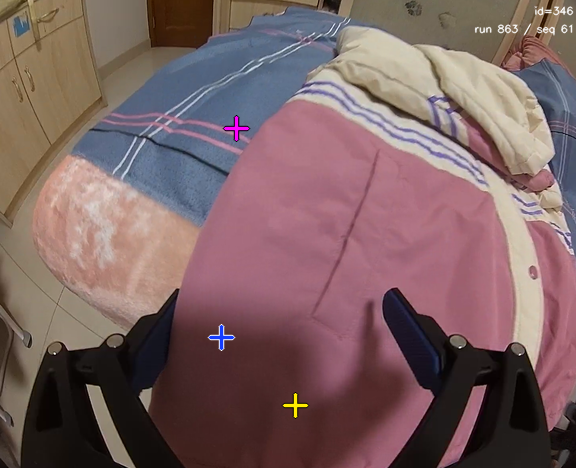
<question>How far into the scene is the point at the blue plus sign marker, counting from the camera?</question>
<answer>0.100 m, roughly.</answer>
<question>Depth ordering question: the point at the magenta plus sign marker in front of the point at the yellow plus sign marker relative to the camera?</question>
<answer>No</answer>
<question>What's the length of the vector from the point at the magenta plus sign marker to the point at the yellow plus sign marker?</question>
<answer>About 0.191 m apart.</answer>
